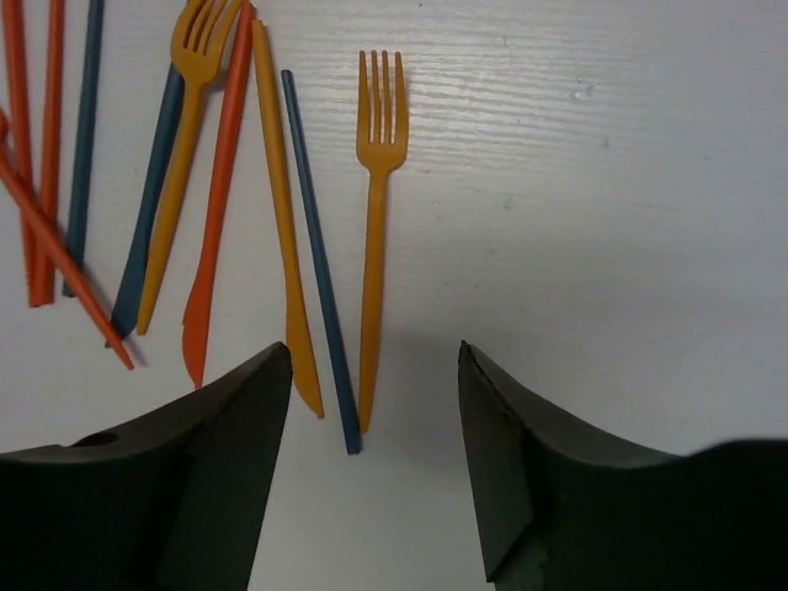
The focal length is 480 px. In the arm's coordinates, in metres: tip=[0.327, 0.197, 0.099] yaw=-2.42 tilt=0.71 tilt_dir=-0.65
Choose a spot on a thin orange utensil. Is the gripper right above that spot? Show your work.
Thin orange utensil: at (198, 307)
Going straight down, the gripper lands at: (410, 304)
Error right in the picture ≈ -0.109 m
Error up in the picture ≈ -0.006 m
Picture right, in the arm's axes = (cos(yaw), sin(yaw)) = (cos(-2.42), sin(-2.42)) = (-0.751, -0.661)
Picture up, in the arm's axes = (-sin(yaw), cos(yaw)) = (0.661, -0.751)
Move = error right * picture right + error up * picture up = -0.109 * (-0.751, -0.661) + (-0.006) * (0.661, -0.751) = (0.078, 0.077) m
Goal = tip + move = (0.327, 0.197) + (0.078, 0.077) = (0.405, 0.274) m
Length of the move = sqrt(0.078^2 + 0.077^2) = 0.110 m
Lined up (within 0.02 m)? 0.110 >= 0.02, so no
